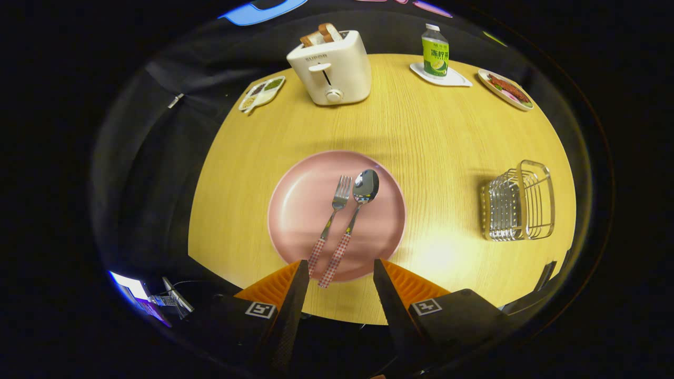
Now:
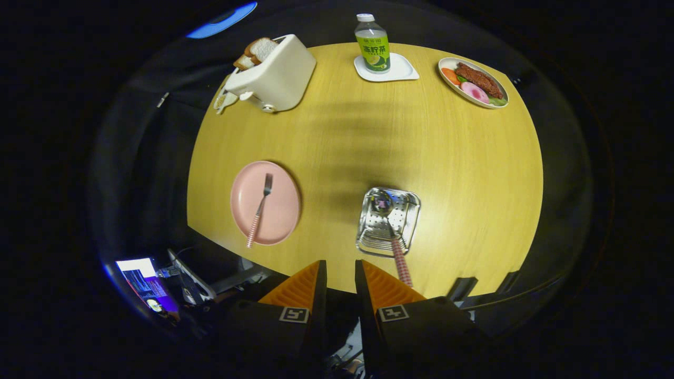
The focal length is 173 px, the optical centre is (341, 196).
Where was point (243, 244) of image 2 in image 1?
hidden
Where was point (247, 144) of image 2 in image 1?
[295, 142]
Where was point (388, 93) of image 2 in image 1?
[456, 96]
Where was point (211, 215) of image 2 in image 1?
[225, 241]
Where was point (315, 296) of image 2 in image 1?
on the gripper
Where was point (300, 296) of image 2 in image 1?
on the gripper
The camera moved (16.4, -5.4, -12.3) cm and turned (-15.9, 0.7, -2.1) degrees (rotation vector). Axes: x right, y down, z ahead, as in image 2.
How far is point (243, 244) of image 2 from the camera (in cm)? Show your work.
Match in image 1: hidden, so can't triangulate
Estimated depth ≈ 40.7 cm
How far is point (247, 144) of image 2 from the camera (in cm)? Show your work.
Match in image 1: (295, 142)
Lens distortion: too large to triangulate
Estimated depth ≈ 40.6 cm
